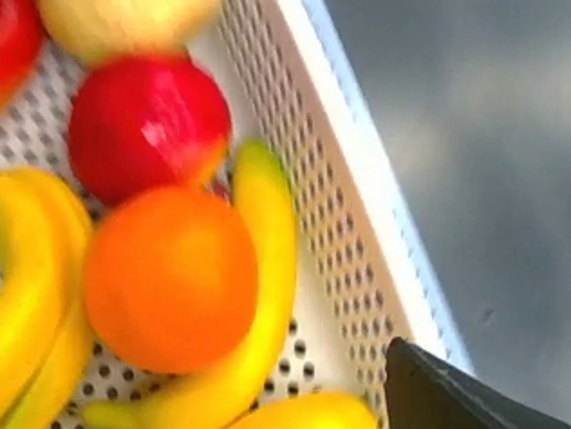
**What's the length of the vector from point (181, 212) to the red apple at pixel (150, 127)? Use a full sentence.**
The red apple at pixel (150, 127) lies at a distance from point (181, 212) of about 4.7 centimetres.

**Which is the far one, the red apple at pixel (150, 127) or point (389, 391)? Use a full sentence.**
Between point (389, 391) and the red apple at pixel (150, 127), the one that lies farther from the camera is the red apple at pixel (150, 127).

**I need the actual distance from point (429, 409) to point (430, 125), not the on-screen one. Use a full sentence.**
Going straight from point (429, 409) to point (430, 125) covers 29.0 centimetres.

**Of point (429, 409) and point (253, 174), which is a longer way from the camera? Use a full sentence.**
Of point (429, 409) and point (253, 174), the one with the larger depth is point (253, 174).

